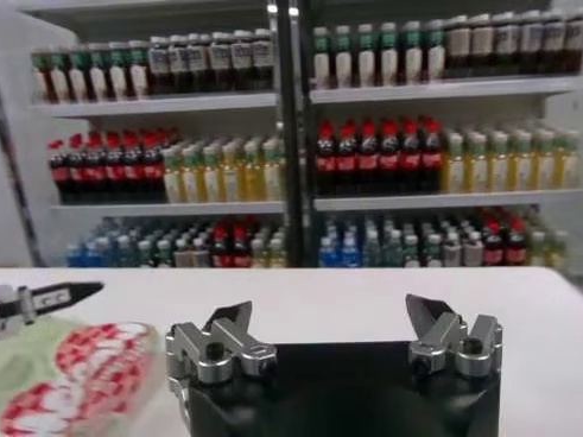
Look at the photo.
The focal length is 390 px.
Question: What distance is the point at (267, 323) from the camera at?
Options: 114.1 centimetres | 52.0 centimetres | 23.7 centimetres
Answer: 52.0 centimetres

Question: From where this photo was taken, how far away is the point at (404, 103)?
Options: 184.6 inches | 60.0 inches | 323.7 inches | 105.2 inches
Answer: 60.0 inches

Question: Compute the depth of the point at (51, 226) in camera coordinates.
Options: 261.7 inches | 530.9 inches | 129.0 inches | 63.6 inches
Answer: 63.6 inches

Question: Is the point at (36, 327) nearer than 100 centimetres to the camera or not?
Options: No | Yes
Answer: Yes

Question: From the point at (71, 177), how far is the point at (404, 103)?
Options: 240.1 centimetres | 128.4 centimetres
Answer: 128.4 centimetres

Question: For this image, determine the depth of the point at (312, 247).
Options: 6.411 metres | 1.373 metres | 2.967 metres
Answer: 1.373 metres

